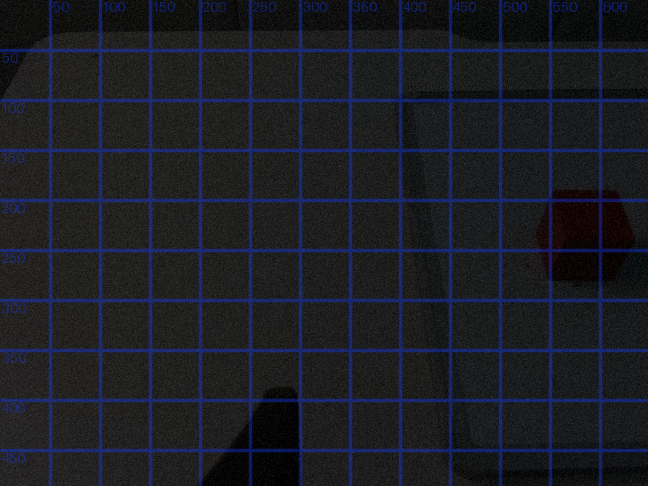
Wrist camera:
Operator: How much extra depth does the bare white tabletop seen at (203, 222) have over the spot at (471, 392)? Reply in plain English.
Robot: The front-to-back separation from the spot at (471, 392) back to the bare white tabletop seen at (203, 222) is 4.2in.
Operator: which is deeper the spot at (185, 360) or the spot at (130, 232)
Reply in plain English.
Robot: Ranking the spot at (185, 360) and the spot at (130, 232) by depth, the farther comes out as the spot at (130, 232).
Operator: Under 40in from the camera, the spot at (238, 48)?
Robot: Yep
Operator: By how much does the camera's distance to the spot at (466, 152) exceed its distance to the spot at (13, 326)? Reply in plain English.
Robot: With the spot at (13, 326) set to zero depth, the spot at (466, 152) sits at 5.1in.
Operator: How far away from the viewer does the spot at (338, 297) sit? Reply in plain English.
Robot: The camera sees the spot at (338, 297) at a depth of 18.9in.
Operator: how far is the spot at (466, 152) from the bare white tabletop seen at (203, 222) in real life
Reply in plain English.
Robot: The segment joining the bare white tabletop seen at (203, 222) and the spot at (466, 152) has a length of 10.0in.
